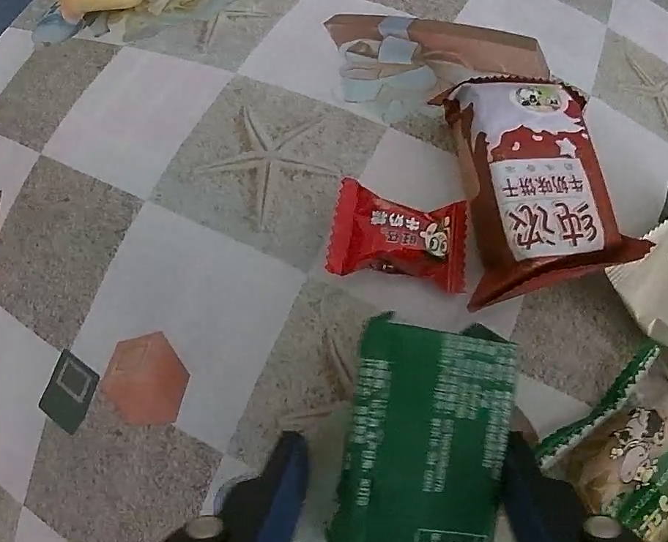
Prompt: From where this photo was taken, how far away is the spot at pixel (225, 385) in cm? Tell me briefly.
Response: The range from the camera to the spot at pixel (225, 385) is 13.2 cm.

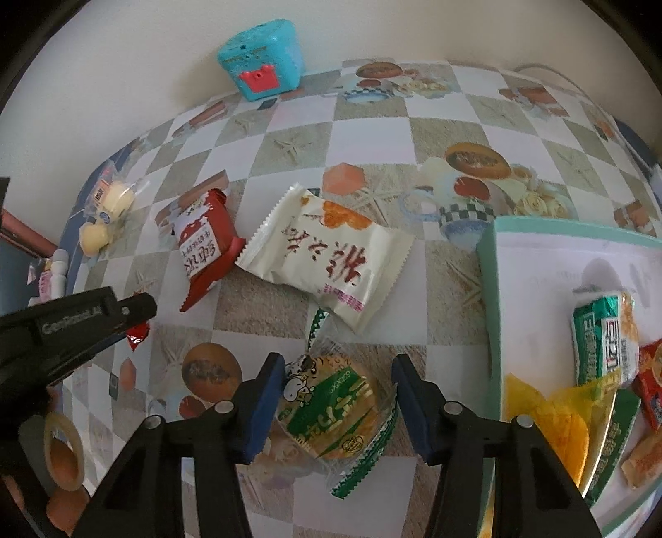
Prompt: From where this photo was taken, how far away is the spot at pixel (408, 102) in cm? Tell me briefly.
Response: The range from the camera to the spot at pixel (408, 102) is 18.2 cm.

